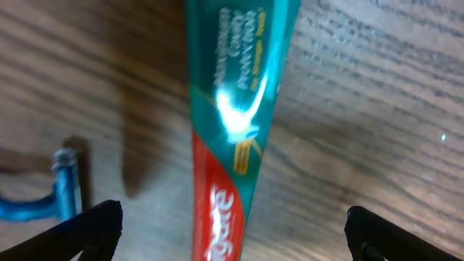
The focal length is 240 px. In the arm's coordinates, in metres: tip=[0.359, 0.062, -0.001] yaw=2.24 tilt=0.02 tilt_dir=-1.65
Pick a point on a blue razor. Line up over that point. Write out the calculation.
Blue razor: at (40, 202)
Going straight down, the gripper lands at: (230, 214)
Error right in the picture ≈ -0.074 m
Error up in the picture ≈ 0.006 m
Picture right, in the arm's axes = (cos(yaw), sin(yaw)) = (cos(2.24), sin(2.24)) = (-0.620, 0.784)
Picture up, in the arm's axes = (-sin(yaw), cos(yaw)) = (-0.784, -0.620)
Move = error right × picture right + error up × picture up = -0.074 × (-0.620, 0.784) + 0.006 × (-0.784, -0.620) = (0.041, -0.062) m
New position = tip + move = (0.359, 0.062) + (0.041, -0.062) = (0.400, 0.000) m
Distance to move = √(0.041² + (-0.062)²) = 0.074 m
Lined up before the move (within 0.02 m)? 0.074 ≥ 0.02, so no
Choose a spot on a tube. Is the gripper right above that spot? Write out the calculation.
Tube: at (235, 130)
Going straight down, the gripper lands at: (230, 214)
Error right in the picture ≈ 0.002 m
Error up in the picture ≈ 0.041 m
Picture right, in the arm's axes = (cos(yaw), sin(yaw)) = (cos(2.24), sin(2.24)) = (-0.620, 0.784)
Picture up, in the arm's axes = (-sin(yaw), cos(yaw)) = (-0.784, -0.620)
Move = error right × picture right + error up × picture up = 0.002 × (-0.620, 0.784) + 0.041 × (-0.784, -0.620) = (-0.033, -0.024) m
New position = tip + move = (0.359, 0.062) + (-0.033, -0.024) = (0.326, 0.038) m
Distance to move = √((-0.033)² + (-0.024)²) = 0.041 m
Lined up (within 0.02 m)? 0.041 ≥ 0.02, so no
